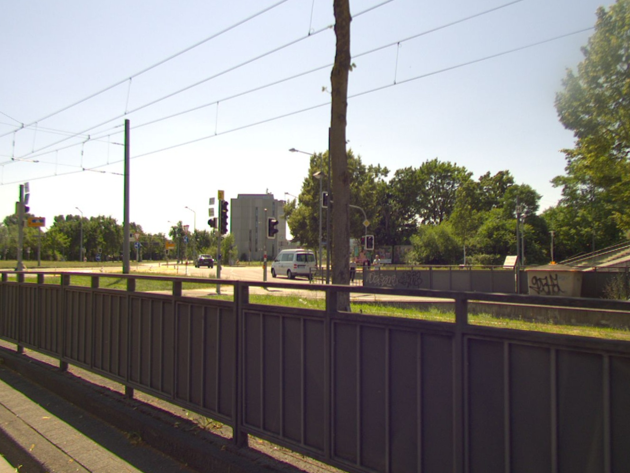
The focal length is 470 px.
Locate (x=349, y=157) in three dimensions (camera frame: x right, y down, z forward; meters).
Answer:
(3.15, -6.95, 42.76)

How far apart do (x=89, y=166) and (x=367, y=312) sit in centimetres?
1836

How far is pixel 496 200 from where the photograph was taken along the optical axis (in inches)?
2846

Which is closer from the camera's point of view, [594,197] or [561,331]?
[561,331]

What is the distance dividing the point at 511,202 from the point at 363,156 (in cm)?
3087

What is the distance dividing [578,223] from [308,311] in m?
58.7

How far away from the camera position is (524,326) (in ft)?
31.5

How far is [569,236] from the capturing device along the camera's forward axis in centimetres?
6837

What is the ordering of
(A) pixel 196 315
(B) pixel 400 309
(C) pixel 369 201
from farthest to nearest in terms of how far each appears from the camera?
1. (C) pixel 369 201
2. (B) pixel 400 309
3. (A) pixel 196 315

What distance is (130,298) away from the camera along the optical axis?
1640 centimetres

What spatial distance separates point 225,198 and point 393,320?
10767mm

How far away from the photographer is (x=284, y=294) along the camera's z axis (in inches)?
719

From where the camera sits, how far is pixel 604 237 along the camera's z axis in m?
55.5

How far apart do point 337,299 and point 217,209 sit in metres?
7.32

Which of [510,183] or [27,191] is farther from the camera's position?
[510,183]

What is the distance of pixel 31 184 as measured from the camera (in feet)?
47.8

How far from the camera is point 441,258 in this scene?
65593 millimetres

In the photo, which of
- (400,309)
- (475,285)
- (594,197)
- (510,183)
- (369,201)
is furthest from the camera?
(510,183)

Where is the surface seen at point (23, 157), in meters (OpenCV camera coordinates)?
(-13.25, -3.48, 21.89)

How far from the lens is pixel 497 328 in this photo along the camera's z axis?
9.37m

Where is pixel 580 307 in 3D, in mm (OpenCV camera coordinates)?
(5744, 1504, 10025)

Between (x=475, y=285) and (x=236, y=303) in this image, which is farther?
(x=475, y=285)

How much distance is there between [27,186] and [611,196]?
7288cm
